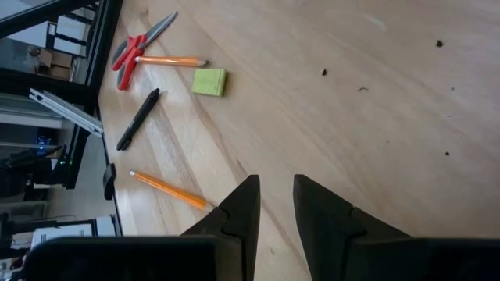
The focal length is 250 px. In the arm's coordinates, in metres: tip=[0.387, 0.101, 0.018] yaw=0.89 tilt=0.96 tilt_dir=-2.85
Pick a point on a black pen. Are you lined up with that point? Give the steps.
Black pen: at (153, 97)
Going straight down, the gripper lands at: (313, 183)
Offset right in the image: about -0.198 m
Offset up in the image: about 0.088 m
Image right, in the arm's axes = (cos(yaw), sin(yaw)) = (cos(0.89), sin(0.89)) = (0.629, 0.777)
Image up, in the arm's axes = (-sin(yaw), cos(yaw)) = (-0.777, 0.629)
Move = offset right * image right + offset up * image up = -0.198 * (0.629, 0.777) + 0.088 * (-0.777, 0.629) = (-0.193, -0.098) m
Target = tip + move = (0.387, 0.101) + (-0.193, -0.098) = (0.194, 0.003) m
Distance to move = sqrt((-0.193)^2 + (-0.098)^2) = 0.216 m
Lined up (within 0.02 m)? 0.216 >= 0.02, so no
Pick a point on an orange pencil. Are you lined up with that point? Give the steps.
Orange pencil: at (193, 200)
Going straight down, the gripper lands at: (313, 183)
Offset right in the image: about -0.107 m
Offset up in the image: about -0.016 m
Image right, in the arm's axes = (cos(yaw), sin(yaw)) = (cos(0.89), sin(0.89)) = (0.629, 0.777)
Image up, in the arm's axes = (-sin(yaw), cos(yaw)) = (-0.777, 0.629)
Move = offset right * image right + offset up * image up = -0.107 * (0.629, 0.777) + (-0.016) * (-0.777, 0.629) = (-0.055, -0.093) m
Target = tip + move = (0.387, 0.101) + (-0.055, -0.093) = (0.332, 0.008) m
Distance to move = sqrt((-0.055)^2 + (-0.093)^2) = 0.108 m
Lined up (within 0.02 m)? 0.108 >= 0.02, so no
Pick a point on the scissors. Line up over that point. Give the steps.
Scissors: at (133, 46)
Going straight down, the gripper lands at: (313, 183)
Offset right in the image: about -0.276 m
Offset up in the image: about 0.177 m
Image right, in the arm's axes = (cos(yaw), sin(yaw)) = (cos(0.89), sin(0.89)) = (0.629, 0.777)
Image up, in the arm's axes = (-sin(yaw), cos(yaw)) = (-0.777, 0.629)
Move = offset right * image right + offset up * image up = -0.276 * (0.629, 0.777) + 0.177 * (-0.777, 0.629) = (-0.311, -0.103) m
Target = tip + move = (0.387, 0.101) + (-0.311, -0.103) = (0.076, -0.002) m
Distance to move = sqrt((-0.311)^2 + (-0.103)^2) = 0.328 m
Lined up before the move (within 0.02 m)? 0.328 >= 0.02, so no
